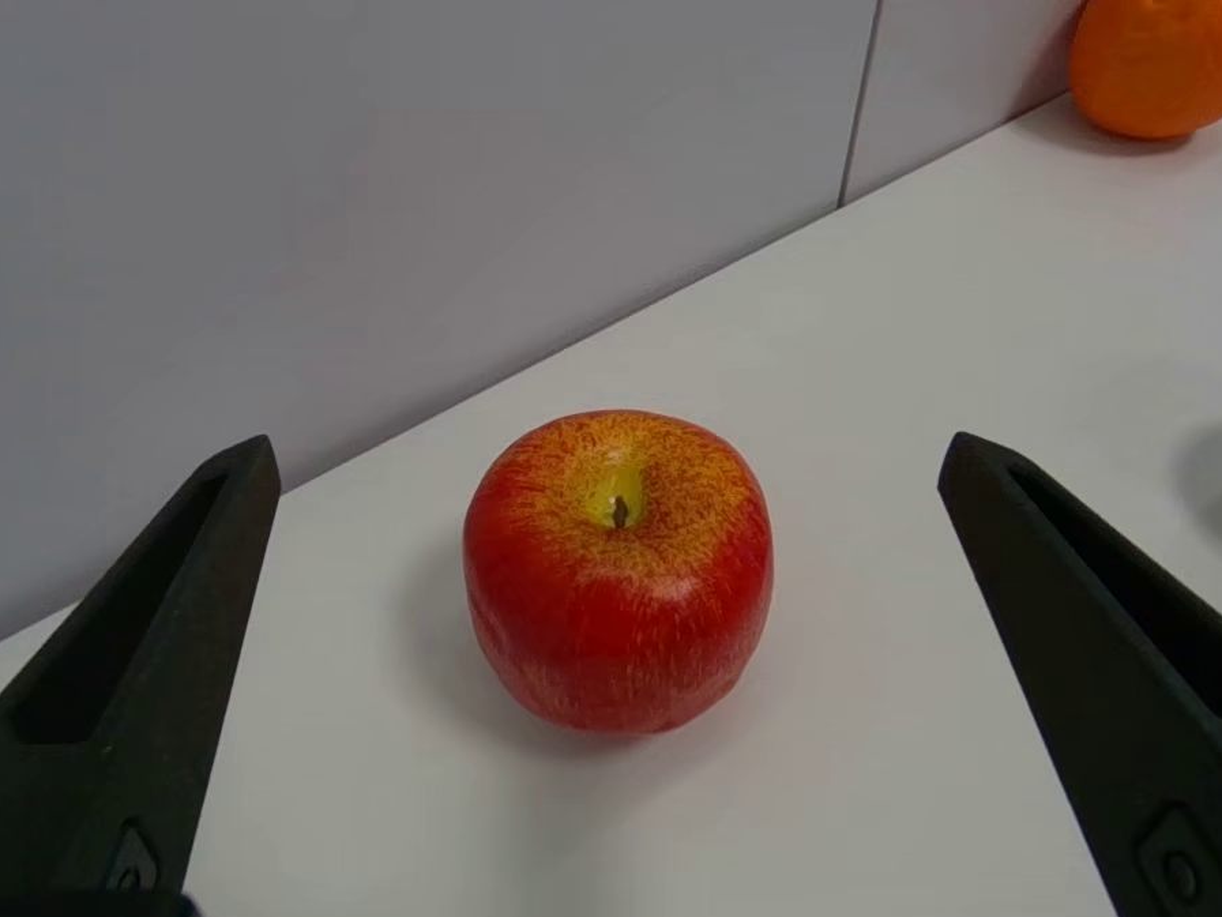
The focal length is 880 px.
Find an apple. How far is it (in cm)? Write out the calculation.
Position in the image: (617, 529)
Opposite edges: (617, 410), (617, 733)
Size in the image = 733 - 410 = 323 px
Physical size ≈ 8.1 cm
Distance from the camera = focal length · physical size / size in the image = 880 · 8.1 / 323 = 22.1 cm
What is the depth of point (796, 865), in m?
0.219
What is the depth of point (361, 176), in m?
0.254
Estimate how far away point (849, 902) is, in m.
0.212
